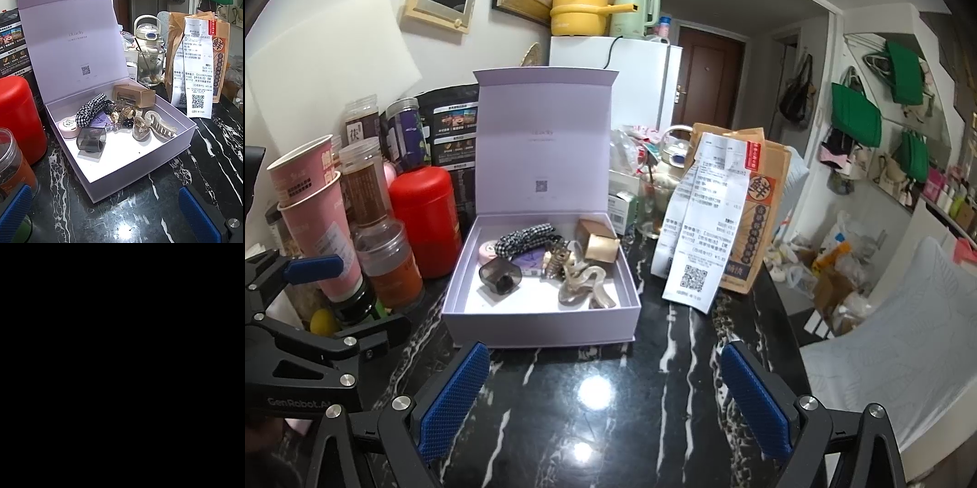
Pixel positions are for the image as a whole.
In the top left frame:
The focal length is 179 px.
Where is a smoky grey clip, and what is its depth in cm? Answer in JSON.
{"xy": [91, 140], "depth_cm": 31.3}
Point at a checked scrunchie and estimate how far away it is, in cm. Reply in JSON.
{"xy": [87, 107], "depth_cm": 35.6}
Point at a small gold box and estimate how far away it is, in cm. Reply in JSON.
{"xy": [135, 96], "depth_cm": 37.2}
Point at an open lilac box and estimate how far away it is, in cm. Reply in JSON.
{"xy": [134, 171], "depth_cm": 26.6}
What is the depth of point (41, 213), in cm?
25.2
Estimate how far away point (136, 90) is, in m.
0.36
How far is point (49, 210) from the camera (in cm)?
25.6
